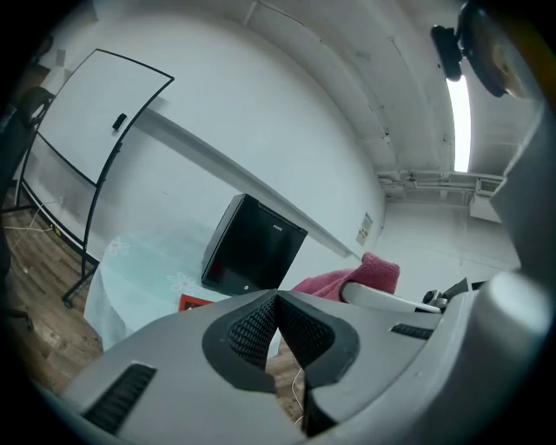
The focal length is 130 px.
### Locate any cloth with one point.
(359,275)

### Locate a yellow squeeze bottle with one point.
I can't find the yellow squeeze bottle in this picture.

